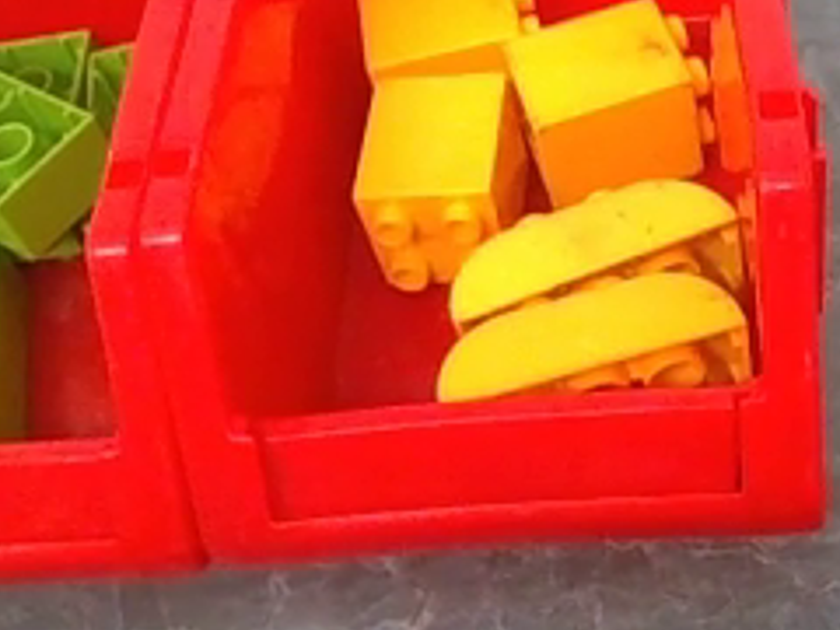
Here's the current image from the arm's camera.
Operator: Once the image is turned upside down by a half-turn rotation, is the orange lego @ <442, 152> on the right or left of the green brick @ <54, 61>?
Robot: left
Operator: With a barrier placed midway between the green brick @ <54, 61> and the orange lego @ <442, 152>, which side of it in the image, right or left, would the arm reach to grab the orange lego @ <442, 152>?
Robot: right
